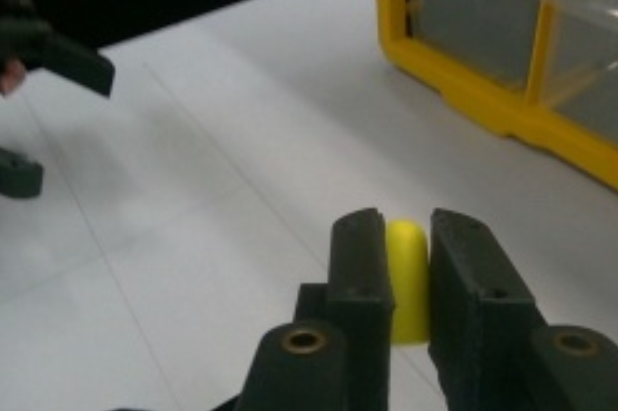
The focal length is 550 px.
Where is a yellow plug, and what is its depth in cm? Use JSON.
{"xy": [404, 271], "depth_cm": 10.0}
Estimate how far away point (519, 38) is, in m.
0.312
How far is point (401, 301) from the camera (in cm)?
9.9
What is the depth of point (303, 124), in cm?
37.4
